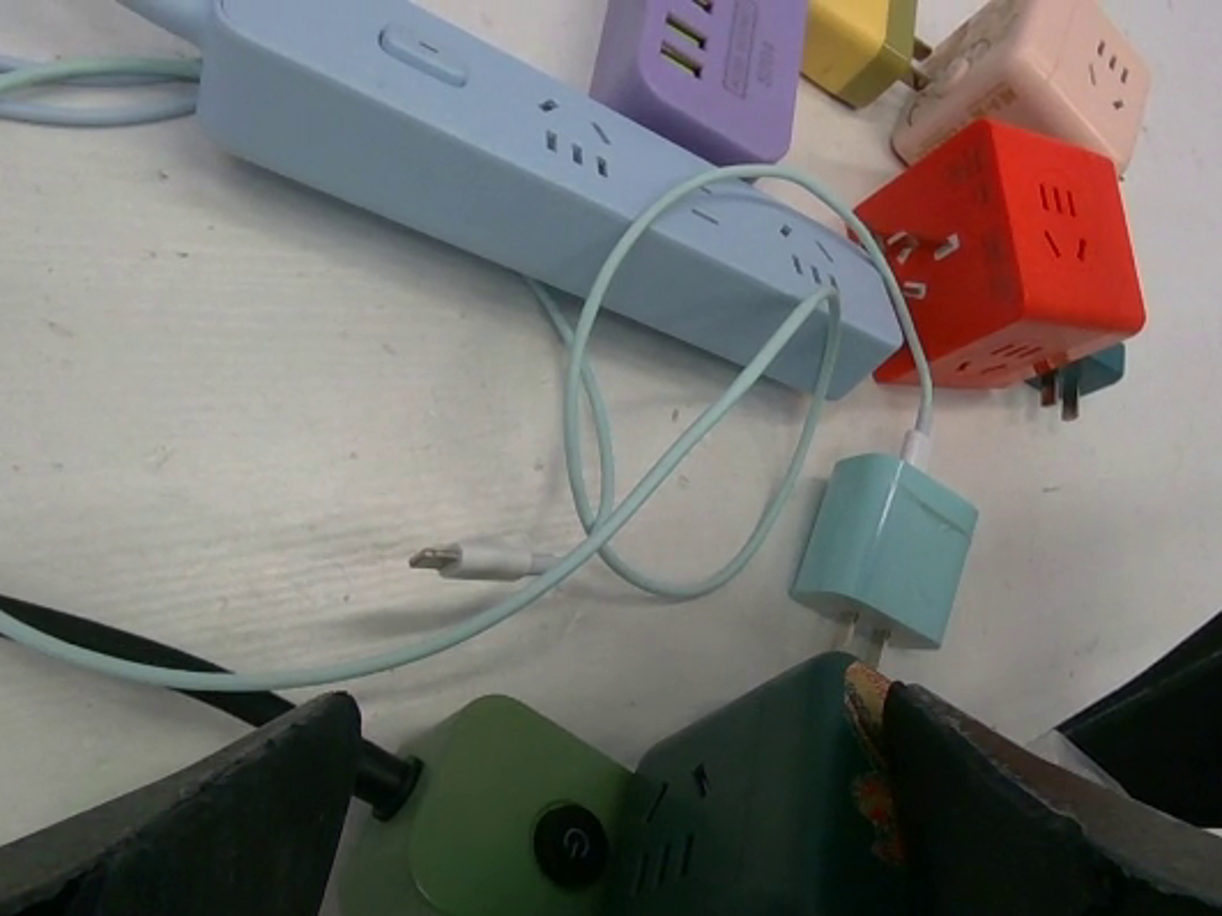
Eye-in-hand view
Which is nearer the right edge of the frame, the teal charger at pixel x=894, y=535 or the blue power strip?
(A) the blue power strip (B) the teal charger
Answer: (B) the teal charger
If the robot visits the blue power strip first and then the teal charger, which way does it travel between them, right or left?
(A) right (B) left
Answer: (A) right
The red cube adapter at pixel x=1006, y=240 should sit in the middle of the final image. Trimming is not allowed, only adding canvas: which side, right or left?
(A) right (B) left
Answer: (A) right
